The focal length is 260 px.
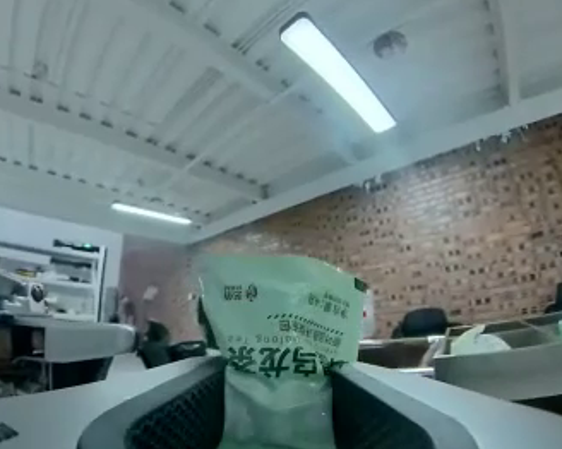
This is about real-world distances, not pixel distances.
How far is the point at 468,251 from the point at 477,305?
0.684 metres

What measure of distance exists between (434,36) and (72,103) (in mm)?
4992

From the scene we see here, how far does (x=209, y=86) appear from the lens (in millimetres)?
3176

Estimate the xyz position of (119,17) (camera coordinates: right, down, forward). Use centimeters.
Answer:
(-176.6, -230.7, 211.2)

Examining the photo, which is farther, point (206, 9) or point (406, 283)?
point (406, 283)

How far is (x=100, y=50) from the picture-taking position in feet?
8.006

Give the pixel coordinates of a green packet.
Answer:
(278, 341)

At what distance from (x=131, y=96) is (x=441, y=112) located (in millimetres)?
4543

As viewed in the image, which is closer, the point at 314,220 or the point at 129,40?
the point at 129,40

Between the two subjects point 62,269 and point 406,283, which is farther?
point 62,269

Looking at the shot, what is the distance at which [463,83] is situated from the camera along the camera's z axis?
2800 millimetres

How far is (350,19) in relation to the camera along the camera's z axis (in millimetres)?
2217

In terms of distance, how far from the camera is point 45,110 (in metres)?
2.968

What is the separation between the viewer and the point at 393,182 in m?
3.754

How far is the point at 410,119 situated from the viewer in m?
3.501

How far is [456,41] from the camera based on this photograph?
89.71 inches

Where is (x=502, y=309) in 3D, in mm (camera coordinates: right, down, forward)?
(2596, 976, 2420)

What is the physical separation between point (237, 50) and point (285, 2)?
78.3 cm
